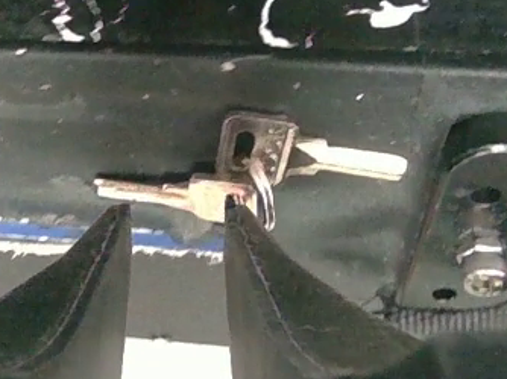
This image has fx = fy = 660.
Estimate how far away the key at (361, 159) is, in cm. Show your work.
True span ≈ 2.1 cm
Endpoints: (308, 156), (408, 162)
Apparent span = √((408 - 308)² + (162 - 156)²) = 100 px
Distance from the camera = focal length · true span / apparent span = 660 · 2.1 / 100 = 13.9 cm
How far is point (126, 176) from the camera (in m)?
0.16
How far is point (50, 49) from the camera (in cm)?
13.2
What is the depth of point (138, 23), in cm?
12.3
